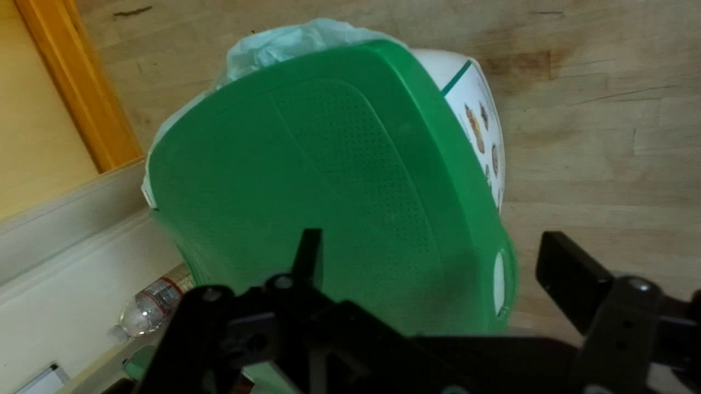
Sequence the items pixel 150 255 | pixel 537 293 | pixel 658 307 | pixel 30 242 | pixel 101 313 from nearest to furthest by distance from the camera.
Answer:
pixel 658 307, pixel 537 293, pixel 30 242, pixel 101 313, pixel 150 255

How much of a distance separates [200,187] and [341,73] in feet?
0.402

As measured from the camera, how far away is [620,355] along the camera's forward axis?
80 millimetres

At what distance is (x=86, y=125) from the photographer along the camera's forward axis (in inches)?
100.05

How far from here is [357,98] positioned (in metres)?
0.170

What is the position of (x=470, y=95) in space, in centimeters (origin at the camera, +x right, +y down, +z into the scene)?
(8.3, -7.4, 28.7)

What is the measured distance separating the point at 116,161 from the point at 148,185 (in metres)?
2.707

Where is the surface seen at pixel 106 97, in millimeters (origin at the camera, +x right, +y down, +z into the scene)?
(-1415, -582, 2302)

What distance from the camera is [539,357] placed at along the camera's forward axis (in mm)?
89

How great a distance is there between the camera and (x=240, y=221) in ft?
0.794

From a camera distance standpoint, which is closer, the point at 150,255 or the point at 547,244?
the point at 547,244

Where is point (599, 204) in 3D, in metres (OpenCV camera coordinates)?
(0.224, 0.006, 0.366)

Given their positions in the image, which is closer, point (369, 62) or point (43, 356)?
point (369, 62)

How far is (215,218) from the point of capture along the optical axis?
0.250 metres

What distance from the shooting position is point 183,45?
1.700 feet

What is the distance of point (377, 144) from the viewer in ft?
0.579

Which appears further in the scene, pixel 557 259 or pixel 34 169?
pixel 34 169

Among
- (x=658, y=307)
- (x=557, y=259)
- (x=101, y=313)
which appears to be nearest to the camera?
(x=658, y=307)

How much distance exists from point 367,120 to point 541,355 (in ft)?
0.374

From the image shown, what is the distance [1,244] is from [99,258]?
348 mm

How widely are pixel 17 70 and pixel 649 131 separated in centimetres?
305.0

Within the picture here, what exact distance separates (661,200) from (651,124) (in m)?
0.068

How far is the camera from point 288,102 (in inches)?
7.30
